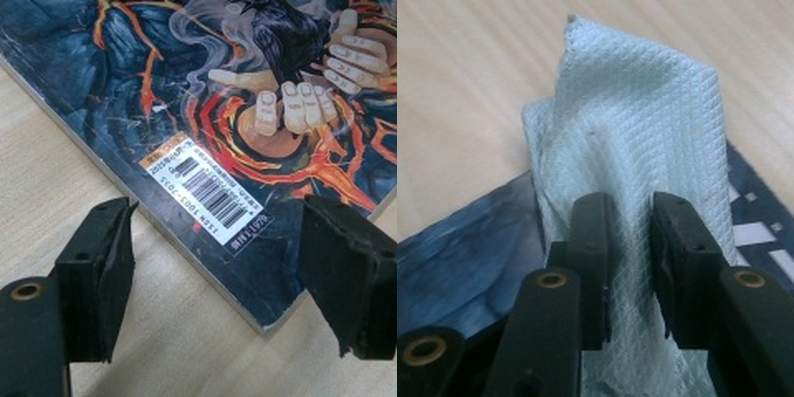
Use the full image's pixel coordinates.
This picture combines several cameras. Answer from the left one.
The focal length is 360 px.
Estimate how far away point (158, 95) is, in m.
0.141
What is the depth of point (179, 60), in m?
0.151
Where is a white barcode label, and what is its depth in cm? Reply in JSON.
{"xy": [214, 197], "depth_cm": 12.2}
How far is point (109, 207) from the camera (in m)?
0.092
